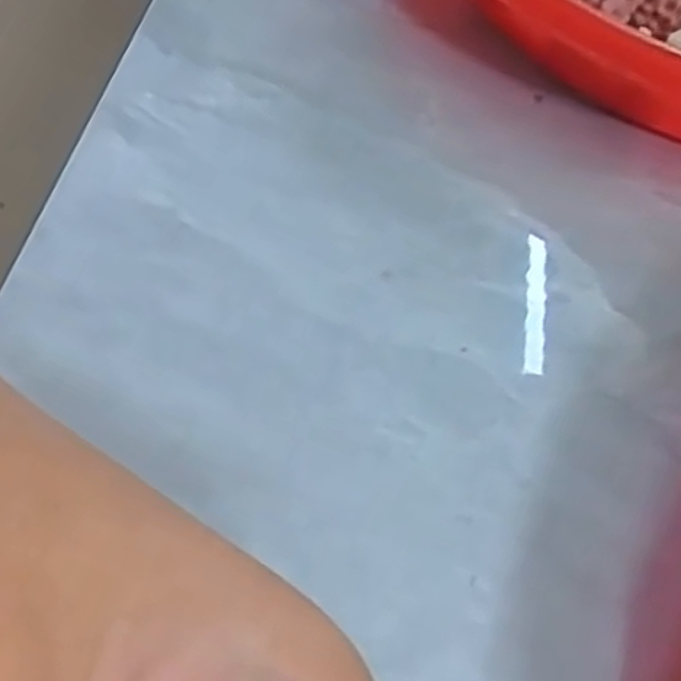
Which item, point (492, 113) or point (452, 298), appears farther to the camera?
point (492, 113)

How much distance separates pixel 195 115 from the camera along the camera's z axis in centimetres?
20.5

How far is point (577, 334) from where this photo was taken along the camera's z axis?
0.573ft

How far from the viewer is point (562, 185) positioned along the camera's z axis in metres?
0.200

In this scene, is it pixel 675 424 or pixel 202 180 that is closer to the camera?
pixel 675 424

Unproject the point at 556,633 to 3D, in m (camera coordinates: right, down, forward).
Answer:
(0.032, 0.043, 0.142)

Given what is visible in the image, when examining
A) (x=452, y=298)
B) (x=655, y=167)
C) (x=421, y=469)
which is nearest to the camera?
(x=421, y=469)

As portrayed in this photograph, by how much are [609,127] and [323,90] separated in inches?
2.62

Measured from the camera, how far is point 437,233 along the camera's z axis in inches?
7.34

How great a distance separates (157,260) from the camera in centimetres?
17.9

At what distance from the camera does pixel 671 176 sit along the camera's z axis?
0.661ft

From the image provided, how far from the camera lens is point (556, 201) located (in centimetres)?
19.4

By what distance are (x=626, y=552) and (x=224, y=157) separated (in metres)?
0.113

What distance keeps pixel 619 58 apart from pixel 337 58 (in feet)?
0.220

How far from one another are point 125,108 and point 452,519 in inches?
4.59

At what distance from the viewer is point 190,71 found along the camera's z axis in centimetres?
21.2

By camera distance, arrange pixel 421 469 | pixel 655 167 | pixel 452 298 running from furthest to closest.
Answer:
pixel 655 167 → pixel 452 298 → pixel 421 469

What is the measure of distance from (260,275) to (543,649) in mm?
82

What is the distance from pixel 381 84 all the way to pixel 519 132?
0.112ft

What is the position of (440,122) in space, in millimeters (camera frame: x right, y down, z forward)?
(23, -49, 206)

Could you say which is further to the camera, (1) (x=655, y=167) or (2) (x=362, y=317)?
(1) (x=655, y=167)

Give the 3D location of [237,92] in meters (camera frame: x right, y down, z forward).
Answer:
(-0.024, -0.057, 0.209)

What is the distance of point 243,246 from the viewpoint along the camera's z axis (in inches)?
7.23
